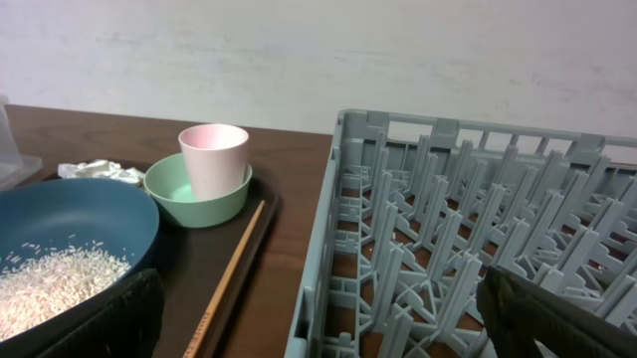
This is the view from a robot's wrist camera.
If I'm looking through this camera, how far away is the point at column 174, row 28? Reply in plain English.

The range from the camera to the point at column 174, row 28 is 54.7 cm.

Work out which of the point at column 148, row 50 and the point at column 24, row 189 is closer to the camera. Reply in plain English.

The point at column 148, row 50 and the point at column 24, row 189 differ in depth, and the closer of them is the point at column 24, row 189.

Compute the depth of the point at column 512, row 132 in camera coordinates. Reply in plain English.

The range from the camera to the point at column 512, row 132 is 41.5 cm.

